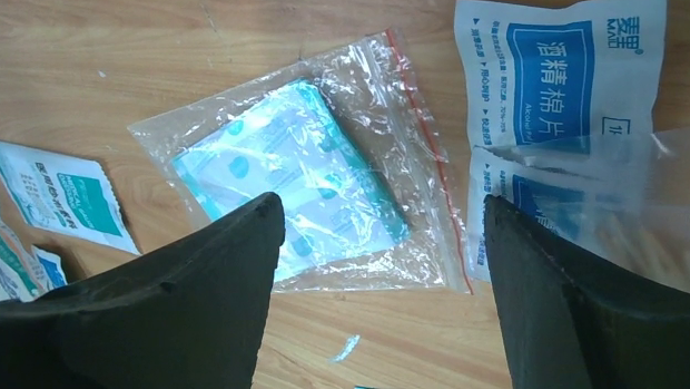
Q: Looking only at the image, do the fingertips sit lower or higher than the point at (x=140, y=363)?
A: Higher.
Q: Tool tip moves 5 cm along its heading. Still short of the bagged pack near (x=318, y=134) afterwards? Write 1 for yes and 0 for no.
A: 0
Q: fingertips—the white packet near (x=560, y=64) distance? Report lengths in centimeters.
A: About 6.7 cm.
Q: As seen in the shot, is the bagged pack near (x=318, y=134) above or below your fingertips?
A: Above.
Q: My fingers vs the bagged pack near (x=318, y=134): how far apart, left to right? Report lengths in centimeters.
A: Left: 2.3 cm.
